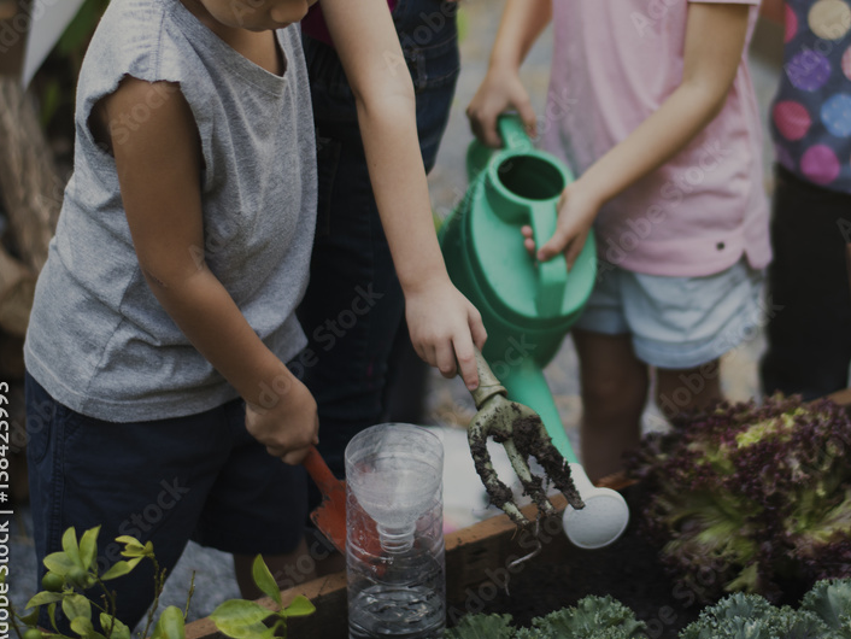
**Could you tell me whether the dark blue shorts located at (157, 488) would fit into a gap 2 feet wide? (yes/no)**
Yes

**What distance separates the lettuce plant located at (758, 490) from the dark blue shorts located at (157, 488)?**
1.8 feet

